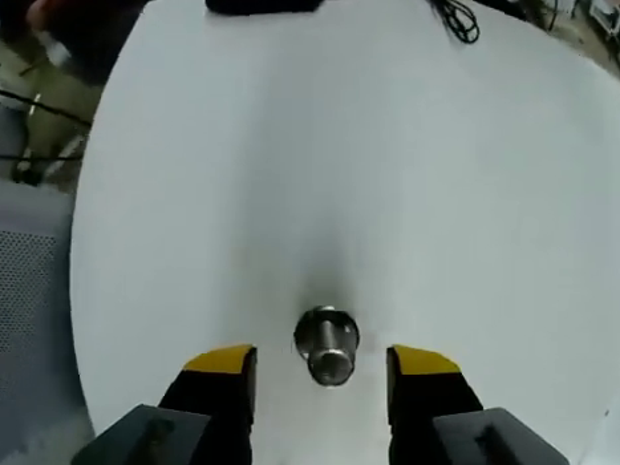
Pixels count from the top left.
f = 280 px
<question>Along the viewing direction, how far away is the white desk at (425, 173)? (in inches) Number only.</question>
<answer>7.0</answer>
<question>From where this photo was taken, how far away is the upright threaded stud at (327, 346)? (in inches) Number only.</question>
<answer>4.4</answer>
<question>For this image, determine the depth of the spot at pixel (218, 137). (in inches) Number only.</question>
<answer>7.2</answer>
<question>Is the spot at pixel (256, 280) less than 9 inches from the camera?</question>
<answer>yes</answer>
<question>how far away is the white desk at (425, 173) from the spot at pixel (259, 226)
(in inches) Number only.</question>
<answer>4.6</answer>
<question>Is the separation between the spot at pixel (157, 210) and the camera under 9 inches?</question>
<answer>yes</answer>
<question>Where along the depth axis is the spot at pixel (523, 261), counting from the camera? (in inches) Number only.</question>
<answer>6.7</answer>
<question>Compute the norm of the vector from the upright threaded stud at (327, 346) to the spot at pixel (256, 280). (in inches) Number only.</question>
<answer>3.0</answer>
